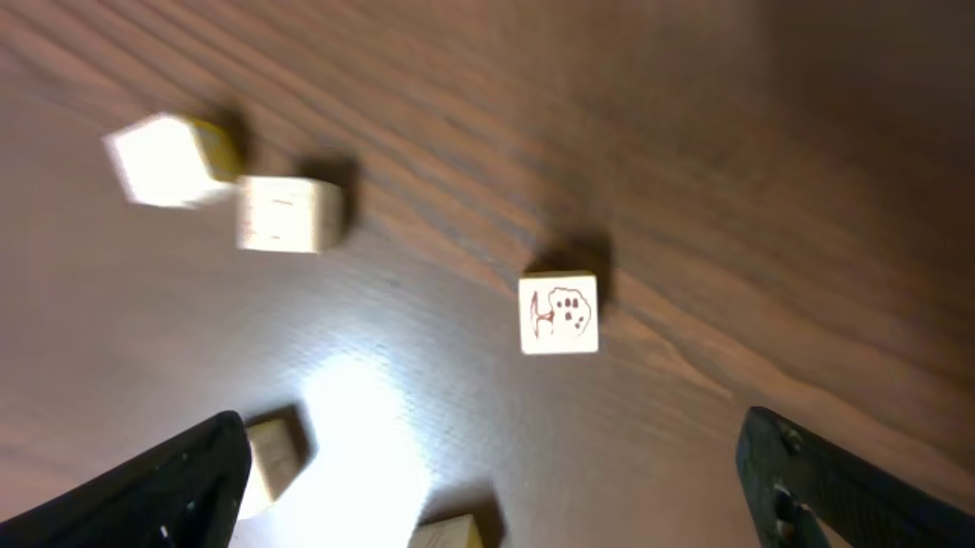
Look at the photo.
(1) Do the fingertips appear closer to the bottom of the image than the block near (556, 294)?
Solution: yes
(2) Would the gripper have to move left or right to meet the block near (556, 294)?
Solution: right
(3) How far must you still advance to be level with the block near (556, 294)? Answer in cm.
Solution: 10.6 cm
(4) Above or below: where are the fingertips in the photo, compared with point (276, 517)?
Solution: above
